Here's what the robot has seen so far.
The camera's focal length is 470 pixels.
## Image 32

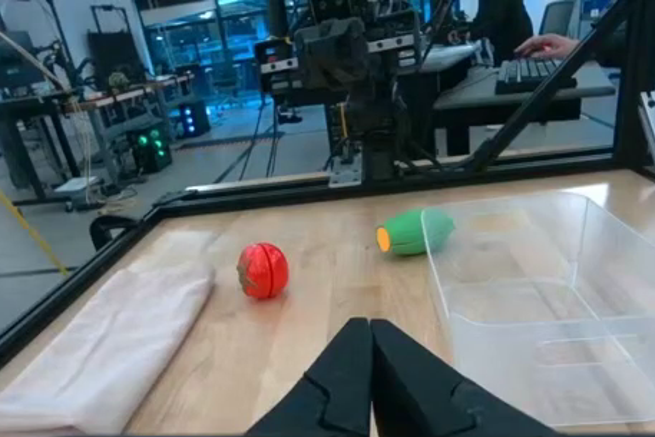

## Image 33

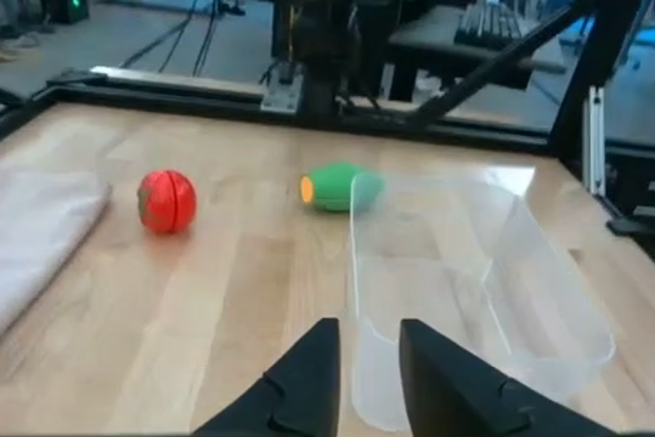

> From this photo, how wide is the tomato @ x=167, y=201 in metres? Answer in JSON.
{"estimate_m": 0.048}
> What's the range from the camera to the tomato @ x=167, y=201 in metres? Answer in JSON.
{"estimate_m": 0.388}
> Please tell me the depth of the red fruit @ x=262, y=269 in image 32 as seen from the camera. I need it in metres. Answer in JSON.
{"estimate_m": 0.443}
